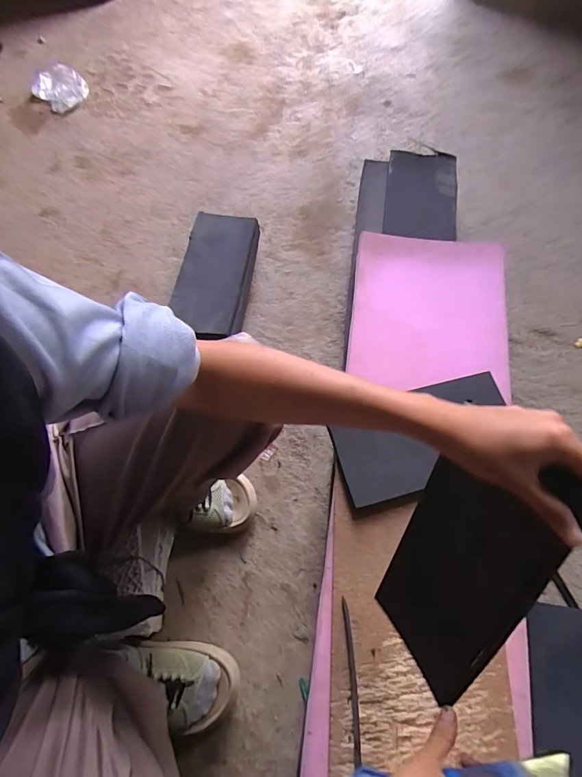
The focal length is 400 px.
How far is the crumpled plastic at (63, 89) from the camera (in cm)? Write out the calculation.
Opposite edges: (39, 71), (81, 103)
Real span ≈ 15.0 cm
Span in the image = √((81 - 39)² + (103 - 71)²) = 53 px
Depth = focal length × real span / span in the image = 400 × 15.0 / 53 = 113.2 cm
